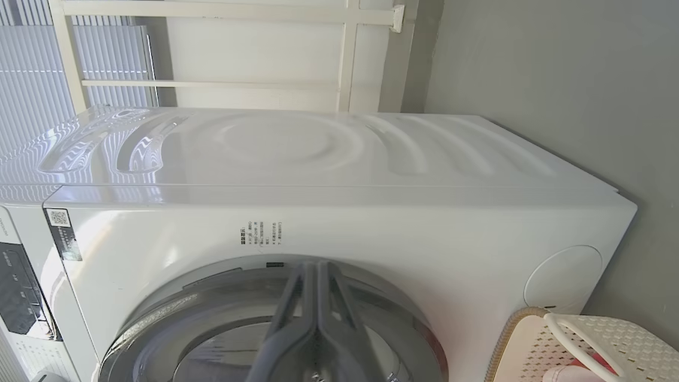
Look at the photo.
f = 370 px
(1) Can you tell how far point (141, 51) is from the camera?
A) 369.3 centimetres
B) 99.4 centimetres
C) 191.6 centimetres
Solution: B
(2) Which is the far one, point (602, 142) or point (34, 35)?
A) point (34, 35)
B) point (602, 142)
Solution: A
(3) distance from camera to point (595, 30)?
A) 54.6 centimetres
B) 105.3 centimetres
C) 392.3 centimetres
D) 203.3 centimetres
Solution: A
(4) depth from camera for point (559, 93)
A) 60.2 centimetres
B) 96.1 centimetres
Solution: A
(5) What depth would a depth sensor at the camera report for point (673, 140)?
A) 74.0 centimetres
B) 25.2 centimetres
C) 43.2 centimetres
D) 126.6 centimetres
Solution: C
(6) In this image, is point (637, 31) over 100 centimetres away from the camera?
A) Yes
B) No
Solution: B
(7) How far apart, point to point, are point (673, 140) and point (595, 30)?
A) 14.3 centimetres
B) 20.2 centimetres
Solution: B
